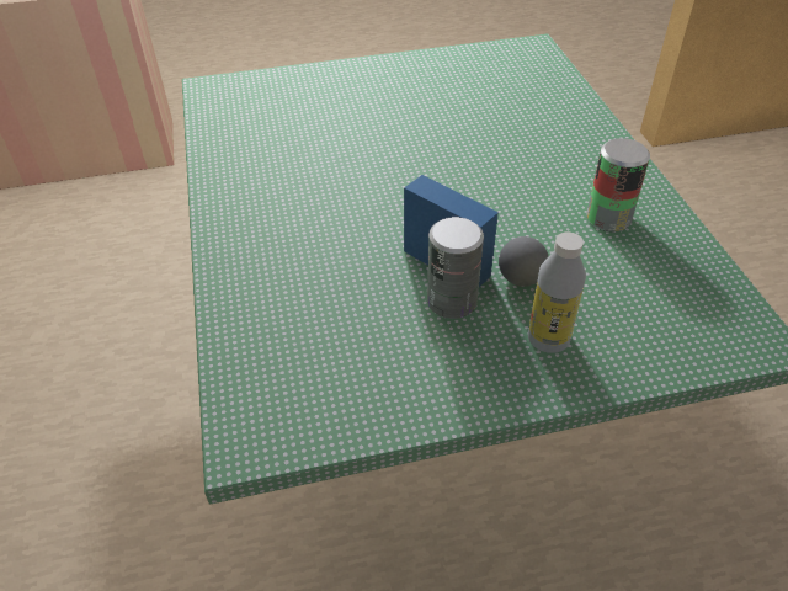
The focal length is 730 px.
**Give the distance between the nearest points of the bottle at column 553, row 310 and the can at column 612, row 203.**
20 cm

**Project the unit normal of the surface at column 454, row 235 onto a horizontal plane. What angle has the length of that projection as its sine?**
0°

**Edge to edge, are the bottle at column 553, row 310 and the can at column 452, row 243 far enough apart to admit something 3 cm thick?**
yes

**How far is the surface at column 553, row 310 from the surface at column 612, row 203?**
26 cm

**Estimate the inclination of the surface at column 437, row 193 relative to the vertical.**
90°

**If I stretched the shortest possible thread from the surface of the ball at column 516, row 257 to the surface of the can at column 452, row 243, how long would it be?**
4 cm

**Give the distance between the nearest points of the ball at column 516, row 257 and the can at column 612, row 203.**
13 cm

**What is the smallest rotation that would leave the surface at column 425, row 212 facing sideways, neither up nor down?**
0°

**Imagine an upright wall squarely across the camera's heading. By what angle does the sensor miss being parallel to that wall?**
46°

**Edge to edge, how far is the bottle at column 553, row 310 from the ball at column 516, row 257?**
5 cm

